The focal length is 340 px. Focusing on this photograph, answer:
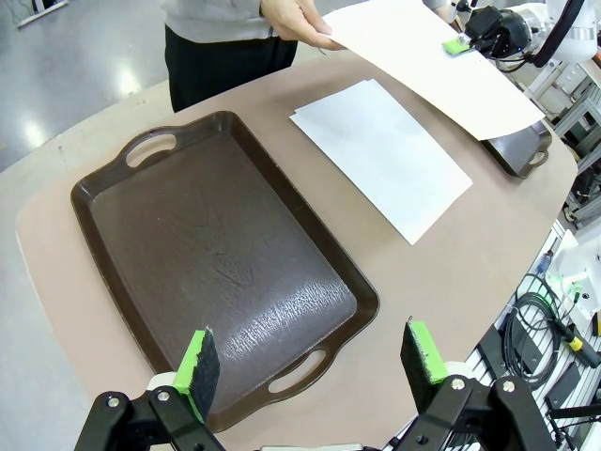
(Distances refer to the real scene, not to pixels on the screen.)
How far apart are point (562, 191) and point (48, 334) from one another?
6.011 ft

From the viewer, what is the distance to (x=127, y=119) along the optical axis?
1554mm

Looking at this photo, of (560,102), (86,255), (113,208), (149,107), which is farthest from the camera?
(560,102)

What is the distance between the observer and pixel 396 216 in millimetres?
526

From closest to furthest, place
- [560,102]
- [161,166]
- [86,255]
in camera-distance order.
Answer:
[86,255]
[161,166]
[560,102]

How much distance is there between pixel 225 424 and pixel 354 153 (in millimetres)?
451

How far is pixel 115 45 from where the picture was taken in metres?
1.756

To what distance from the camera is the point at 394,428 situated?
1.290 ft

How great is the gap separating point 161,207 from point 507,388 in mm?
458

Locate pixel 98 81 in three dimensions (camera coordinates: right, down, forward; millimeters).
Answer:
(-1178, -872, 1623)

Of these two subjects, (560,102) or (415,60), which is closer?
(415,60)

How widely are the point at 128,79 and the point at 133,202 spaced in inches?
64.67

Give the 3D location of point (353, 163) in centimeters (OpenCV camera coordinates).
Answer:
(9.1, -10.8, 55.1)

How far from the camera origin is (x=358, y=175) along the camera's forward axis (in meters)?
0.544

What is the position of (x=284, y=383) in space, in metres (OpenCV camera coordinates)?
(-0.018, 0.190, 0.389)

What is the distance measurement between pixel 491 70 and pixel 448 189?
0.234 m

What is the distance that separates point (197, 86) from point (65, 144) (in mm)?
1212

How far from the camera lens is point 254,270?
44.3 cm

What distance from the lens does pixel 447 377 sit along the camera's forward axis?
0.093 metres

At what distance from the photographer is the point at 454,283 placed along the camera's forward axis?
498 millimetres

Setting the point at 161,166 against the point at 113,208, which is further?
the point at 161,166

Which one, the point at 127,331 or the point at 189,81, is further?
the point at 189,81

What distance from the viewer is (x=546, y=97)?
2.543m
